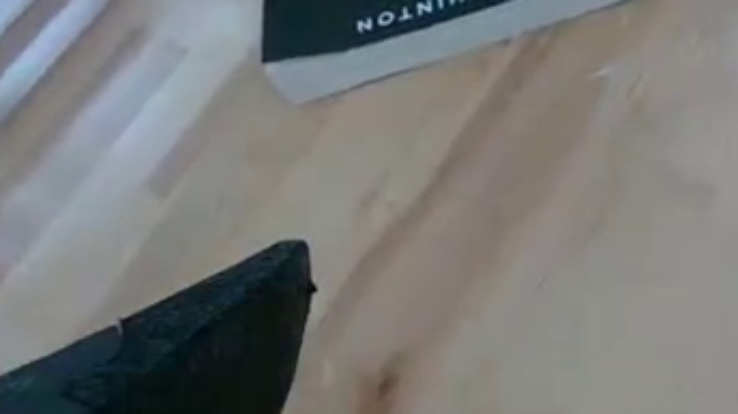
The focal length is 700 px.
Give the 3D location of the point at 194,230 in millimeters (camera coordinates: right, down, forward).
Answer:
(-61, 8, 259)

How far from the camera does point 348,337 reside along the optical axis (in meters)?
0.216

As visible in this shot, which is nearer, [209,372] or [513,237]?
[209,372]

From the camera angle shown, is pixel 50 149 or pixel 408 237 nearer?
pixel 408 237

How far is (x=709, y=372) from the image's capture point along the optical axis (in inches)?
6.72

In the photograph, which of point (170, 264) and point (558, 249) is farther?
point (170, 264)

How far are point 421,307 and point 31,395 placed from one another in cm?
15.2

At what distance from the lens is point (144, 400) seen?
6.9 centimetres

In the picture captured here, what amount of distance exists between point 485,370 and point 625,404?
0.126ft

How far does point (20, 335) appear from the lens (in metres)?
0.270

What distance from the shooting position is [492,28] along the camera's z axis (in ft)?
0.767

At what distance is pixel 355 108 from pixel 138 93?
4.17 inches

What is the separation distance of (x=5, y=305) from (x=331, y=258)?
0.439ft

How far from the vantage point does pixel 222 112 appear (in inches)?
11.00

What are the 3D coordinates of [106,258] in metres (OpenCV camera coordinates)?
(-0.095, 0.018, 0.270)

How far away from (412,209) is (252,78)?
0.317ft

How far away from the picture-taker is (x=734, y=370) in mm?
168

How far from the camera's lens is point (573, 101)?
8.58 inches

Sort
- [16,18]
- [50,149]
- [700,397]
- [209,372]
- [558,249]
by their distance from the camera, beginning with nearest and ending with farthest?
[209,372]
[700,397]
[558,249]
[50,149]
[16,18]

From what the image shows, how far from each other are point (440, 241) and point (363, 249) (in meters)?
0.026

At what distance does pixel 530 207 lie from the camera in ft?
0.687

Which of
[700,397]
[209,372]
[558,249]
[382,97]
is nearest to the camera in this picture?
[209,372]

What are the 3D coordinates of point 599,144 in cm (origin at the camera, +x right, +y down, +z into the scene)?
(7.2, -1.9, 20.8)
